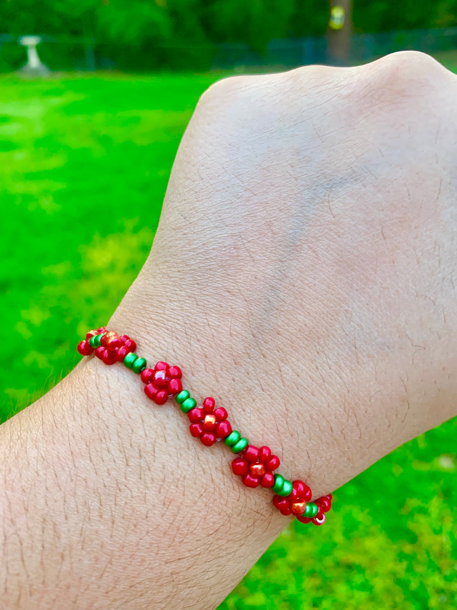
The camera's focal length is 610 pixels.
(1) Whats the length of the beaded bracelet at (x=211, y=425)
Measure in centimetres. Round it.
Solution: about 6 centimetres
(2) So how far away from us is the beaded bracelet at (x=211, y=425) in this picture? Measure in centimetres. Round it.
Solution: about 12 centimetres
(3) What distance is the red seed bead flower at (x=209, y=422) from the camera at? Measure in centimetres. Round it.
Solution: about 12 centimetres
